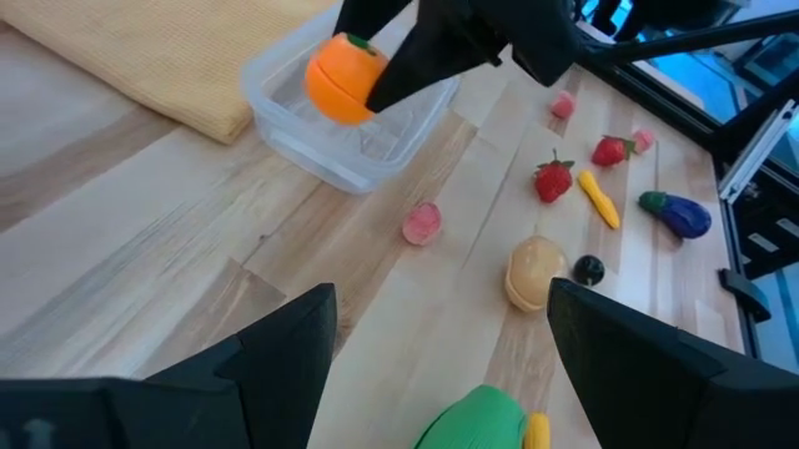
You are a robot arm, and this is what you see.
Which direction in the image, down or up, should the orange fruit at x=347, y=64 be moved toward the strawberry at x=553, y=176? Down
What horizontal direction, left or right, takes the strawberry at x=553, y=176 to the orange fruit at x=347, y=64 in this picture? Left
Is the orange fruit at x=347, y=64 narrow enough for a parallel gripper with a 90 mm stroke? Yes
The strawberry at x=553, y=176 stays put while the orange fruit at x=347, y=64 is moved to it. Is that move closer to the camera or farther from the camera? Farther
